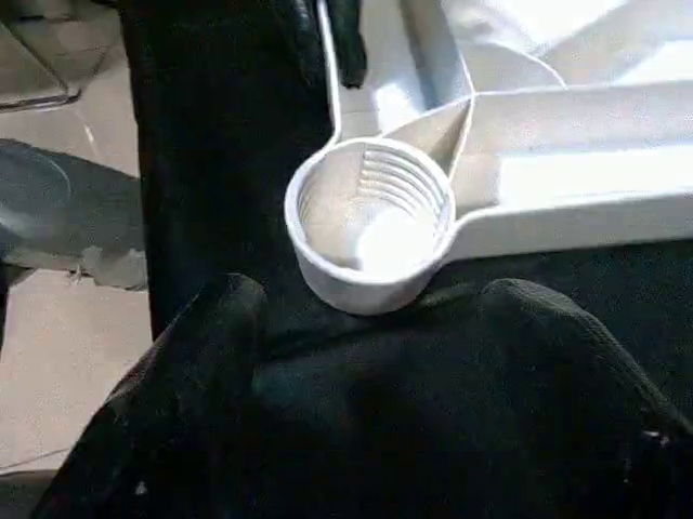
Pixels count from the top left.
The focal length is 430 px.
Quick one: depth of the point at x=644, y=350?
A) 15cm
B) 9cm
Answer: A
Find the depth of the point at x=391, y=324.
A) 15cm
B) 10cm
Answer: A
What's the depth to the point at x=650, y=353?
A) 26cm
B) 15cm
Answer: B
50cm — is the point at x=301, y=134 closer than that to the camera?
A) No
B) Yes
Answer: B
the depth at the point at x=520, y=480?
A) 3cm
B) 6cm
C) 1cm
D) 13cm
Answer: D
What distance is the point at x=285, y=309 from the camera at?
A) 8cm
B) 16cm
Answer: B
